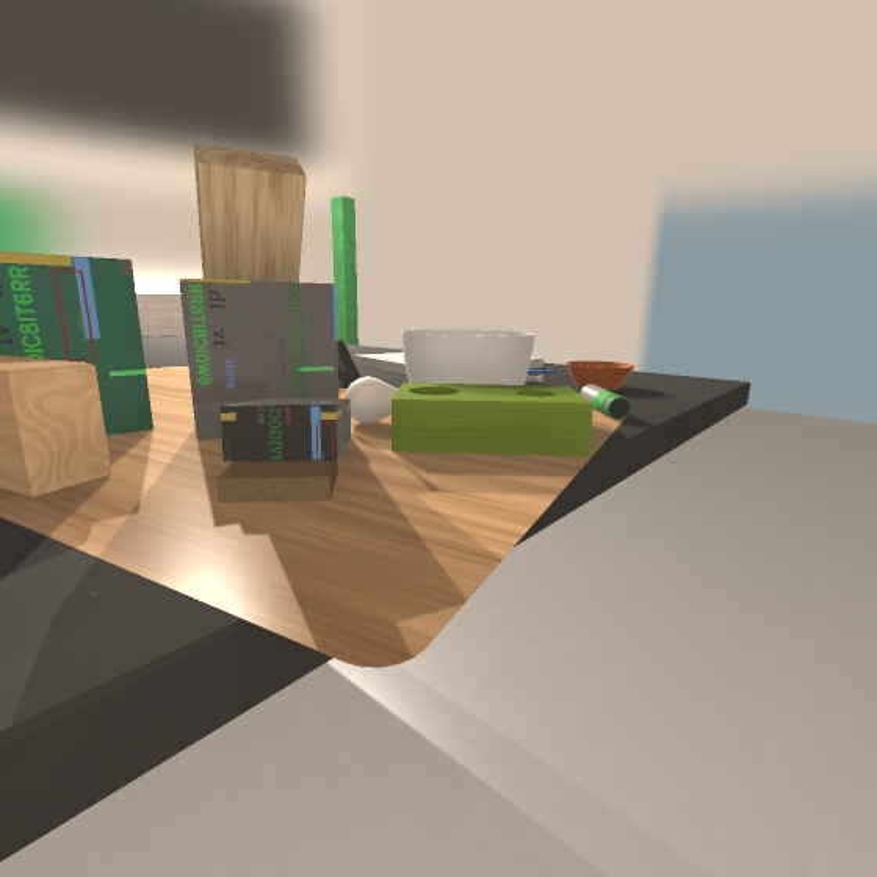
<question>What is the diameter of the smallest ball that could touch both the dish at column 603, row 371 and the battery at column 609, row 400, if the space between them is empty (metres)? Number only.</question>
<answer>0.076</answer>
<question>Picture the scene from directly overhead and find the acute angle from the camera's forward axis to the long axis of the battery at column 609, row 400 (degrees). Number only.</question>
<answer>4</answer>
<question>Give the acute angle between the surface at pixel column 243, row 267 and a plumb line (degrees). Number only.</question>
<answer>32</answer>
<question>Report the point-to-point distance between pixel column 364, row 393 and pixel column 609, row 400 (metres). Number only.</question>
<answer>0.190</answer>
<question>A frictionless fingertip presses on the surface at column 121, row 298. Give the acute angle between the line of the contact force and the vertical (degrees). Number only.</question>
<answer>90</answer>
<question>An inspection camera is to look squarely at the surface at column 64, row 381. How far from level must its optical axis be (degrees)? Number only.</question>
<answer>0</answer>
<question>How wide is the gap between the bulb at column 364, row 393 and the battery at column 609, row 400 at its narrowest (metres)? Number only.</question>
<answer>0.146</answer>
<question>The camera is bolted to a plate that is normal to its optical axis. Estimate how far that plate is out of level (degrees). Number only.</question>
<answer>75</answer>
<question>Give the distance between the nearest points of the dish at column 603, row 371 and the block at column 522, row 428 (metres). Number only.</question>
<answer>0.189</answer>
